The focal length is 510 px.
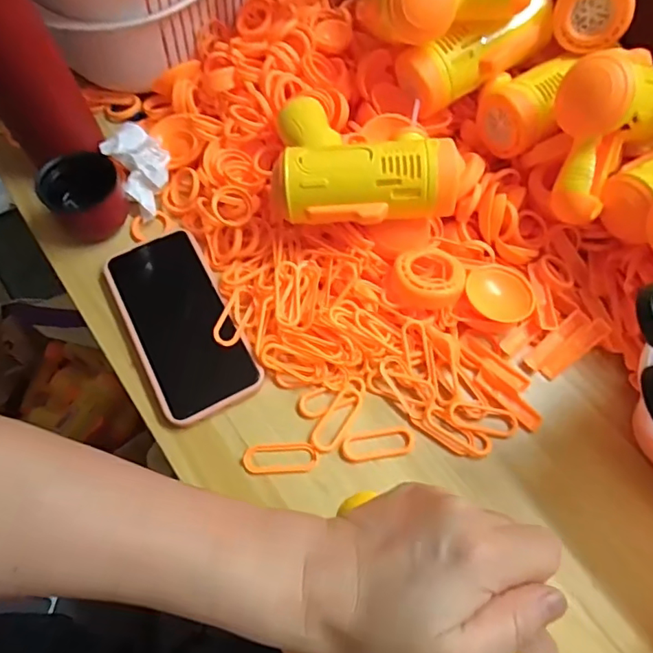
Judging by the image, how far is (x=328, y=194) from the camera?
0.378m

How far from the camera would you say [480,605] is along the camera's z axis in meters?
0.204

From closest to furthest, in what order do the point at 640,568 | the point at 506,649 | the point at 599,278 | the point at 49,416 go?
the point at 506,649 < the point at 640,568 < the point at 599,278 < the point at 49,416

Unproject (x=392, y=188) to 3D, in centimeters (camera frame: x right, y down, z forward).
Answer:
(4.8, -10.1, 37.5)

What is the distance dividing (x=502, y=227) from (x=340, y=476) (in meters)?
0.244

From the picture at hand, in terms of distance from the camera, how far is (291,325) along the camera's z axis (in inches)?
15.64

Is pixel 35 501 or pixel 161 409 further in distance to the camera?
pixel 161 409

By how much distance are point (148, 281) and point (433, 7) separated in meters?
0.465

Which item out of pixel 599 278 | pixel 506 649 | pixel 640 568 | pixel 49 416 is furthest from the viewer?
pixel 49 416

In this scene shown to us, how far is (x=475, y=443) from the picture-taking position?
38.3 centimetres

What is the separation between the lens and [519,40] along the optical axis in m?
0.433

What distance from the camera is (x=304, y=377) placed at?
396 millimetres

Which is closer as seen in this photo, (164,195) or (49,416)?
(164,195)

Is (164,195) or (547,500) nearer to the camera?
(547,500)

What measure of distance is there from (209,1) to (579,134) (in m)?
0.354

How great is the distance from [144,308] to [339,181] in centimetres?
40.6

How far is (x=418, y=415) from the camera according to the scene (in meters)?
0.393

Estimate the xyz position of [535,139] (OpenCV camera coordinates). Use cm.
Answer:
(17.5, -15.6, 43.0)

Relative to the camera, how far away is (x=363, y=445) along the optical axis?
0.382m

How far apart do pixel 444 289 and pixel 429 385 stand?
7.5 cm

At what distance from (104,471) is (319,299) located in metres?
0.227

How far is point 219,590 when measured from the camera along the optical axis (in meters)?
0.207

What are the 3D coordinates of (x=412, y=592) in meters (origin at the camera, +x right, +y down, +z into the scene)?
(0.034, 0.106, 0.204)
